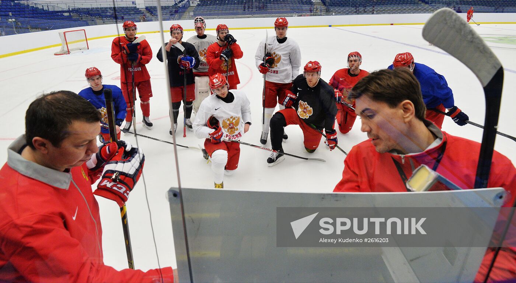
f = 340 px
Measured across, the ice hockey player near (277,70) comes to 55 centimeters.
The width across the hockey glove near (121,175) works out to 17 centimeters.
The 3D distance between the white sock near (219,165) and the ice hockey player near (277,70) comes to 188 centimeters.
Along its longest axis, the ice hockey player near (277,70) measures 165 centimeters.
